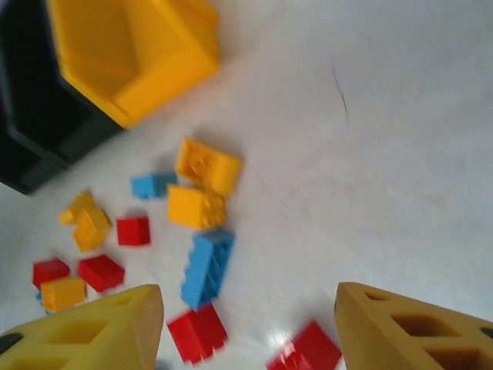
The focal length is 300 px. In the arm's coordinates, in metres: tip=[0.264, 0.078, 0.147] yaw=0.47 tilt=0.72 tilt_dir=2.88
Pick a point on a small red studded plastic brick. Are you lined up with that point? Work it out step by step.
Small red studded plastic brick: pixel (100, 271)
Going straight down, the gripper lands at: (355, 235)
Gap right in the image ≈ -0.273 m
Gap up in the image ≈ -0.060 m
Image right, in the arm's axes = (cos(yaw), sin(yaw)) = (cos(0.47), sin(0.47)) = (0.892, 0.453)
Image up, in the arm's axes = (-sin(yaw), cos(yaw)) = (-0.453, 0.892)
Move = gap right * image right + gap up * image up = -0.273 * (0.892, 0.453) + (-0.060) * (-0.453, 0.892) = (-0.216, -0.177) m
Goal = tip + move = (0.264, 0.078) + (-0.216, -0.177) = (0.048, -0.099) m
Distance to move = sqrt((-0.216)^2 + (-0.177)^2) = 0.279 m
Lined up (within 0.02 m)? 0.279 >= 0.02, so no
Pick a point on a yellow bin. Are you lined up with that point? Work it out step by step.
Yellow bin: pixel (131, 54)
Going straight down, the gripper lands at: (355, 235)
Gap right in the image ≈ -0.222 m
Gap up in the image ≈ 0.176 m
Image right, in the arm's axes = (cos(yaw), sin(yaw)) = (cos(0.47), sin(0.47)) = (0.892, 0.453)
Image up, in the arm's axes = (-sin(yaw), cos(yaw)) = (-0.453, 0.892)
Move = gap right * image right + gap up * image up = -0.222 * (0.892, 0.453) + 0.176 * (-0.453, 0.892) = (-0.278, 0.056) m
Goal = tip + move = (0.264, 0.078) + (-0.278, 0.056) = (-0.014, 0.134) m
Distance to move = sqrt((-0.278)^2 + 0.056^2) = 0.284 m
Lined up (within 0.02 m)? 0.284 >= 0.02, so no
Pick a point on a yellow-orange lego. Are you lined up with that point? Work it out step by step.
Yellow-orange lego: pixel (196, 208)
Going straight down, the gripper lands at: (355, 235)
Gap right in the image ≈ -0.117 m
Gap up in the image ≈ 0.018 m
Image right, in the arm's axes = (cos(yaw), sin(yaw)) = (cos(0.47), sin(0.47)) = (0.892, 0.453)
Image up, in the arm's axes = (-sin(yaw), cos(yaw)) = (-0.453, 0.892)
Move = gap right * image right + gap up * image up = -0.117 * (0.892, 0.453) + 0.018 * (-0.453, 0.892) = (-0.113, -0.037) m
Goal = tip + move = (0.264, 0.078) + (-0.113, -0.037) = (0.151, 0.041) m
Distance to move = sqrt((-0.113)^2 + (-0.037)^2) = 0.119 m
Lined up (within 0.02 m)? 0.119 >= 0.02, so no
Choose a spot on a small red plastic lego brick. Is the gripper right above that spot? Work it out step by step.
Small red plastic lego brick: pixel (197, 331)
Going straight down, the gripper lands at: (355, 235)
Gap right in the image ≈ -0.124 m
Gap up in the image ≈ -0.088 m
Image right, in the arm's axes = (cos(yaw), sin(yaw)) = (cos(0.47), sin(0.47)) = (0.892, 0.453)
Image up, in the arm's axes = (-sin(yaw), cos(yaw)) = (-0.453, 0.892)
Move = gap right * image right + gap up * image up = -0.124 * (0.892, 0.453) + (-0.088) * (-0.453, 0.892) = (-0.071, -0.135) m
Goal = tip + move = (0.264, 0.078) + (-0.071, -0.135) = (0.193, -0.057) m
Distance to move = sqrt((-0.071)^2 + (-0.135)^2) = 0.153 m
Lined up (within 0.02 m)? 0.153 >= 0.02, so no
